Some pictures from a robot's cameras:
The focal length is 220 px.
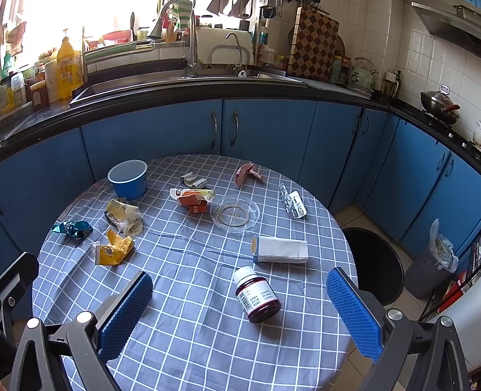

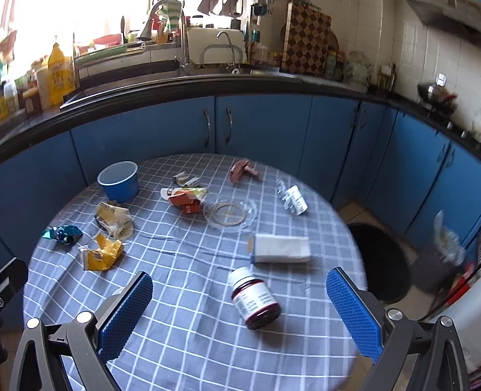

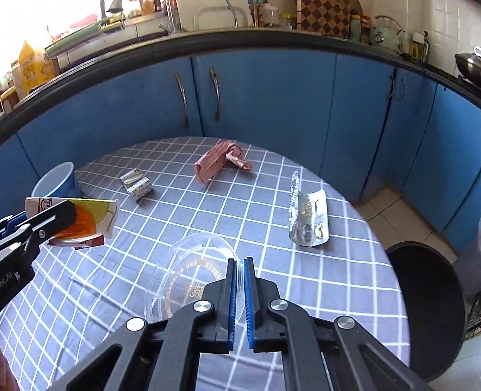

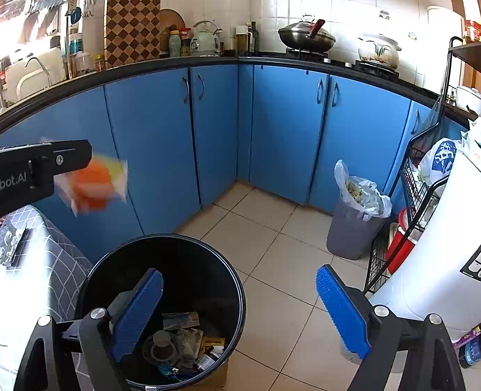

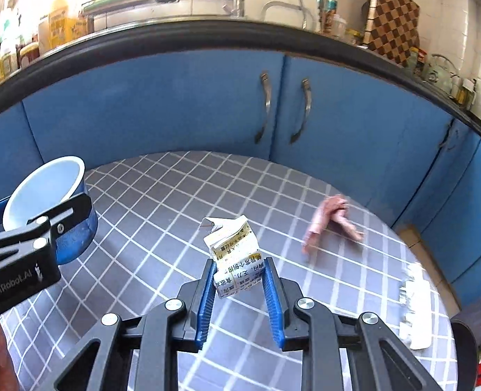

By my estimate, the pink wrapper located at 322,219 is 17.4 centimetres from the camera.
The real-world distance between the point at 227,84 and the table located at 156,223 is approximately 19.1 centimetres.
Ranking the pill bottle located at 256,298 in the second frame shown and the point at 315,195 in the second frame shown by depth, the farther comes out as the point at 315,195 in the second frame shown.
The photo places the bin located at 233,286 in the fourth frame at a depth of 25.2 centimetres.
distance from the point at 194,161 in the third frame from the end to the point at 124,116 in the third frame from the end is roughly 17.7 centimetres
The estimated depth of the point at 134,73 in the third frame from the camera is 29.5 centimetres.
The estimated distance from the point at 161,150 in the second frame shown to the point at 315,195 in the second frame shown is 38.6 centimetres.
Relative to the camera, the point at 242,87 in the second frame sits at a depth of 53.4 centimetres.
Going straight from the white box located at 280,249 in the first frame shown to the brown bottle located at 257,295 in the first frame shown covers 9.2 centimetres.
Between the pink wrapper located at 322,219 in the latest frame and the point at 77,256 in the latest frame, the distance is 20.8 centimetres.
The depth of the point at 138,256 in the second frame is 27.8 centimetres.
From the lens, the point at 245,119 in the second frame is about 59.6 centimetres away.
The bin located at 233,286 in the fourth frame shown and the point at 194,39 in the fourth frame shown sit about 132.1 centimetres from each other.
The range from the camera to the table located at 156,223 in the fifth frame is 19.3 centimetres.
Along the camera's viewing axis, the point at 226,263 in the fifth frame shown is 11.6 centimetres out.
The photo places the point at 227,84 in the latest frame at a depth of 25.1 centimetres.
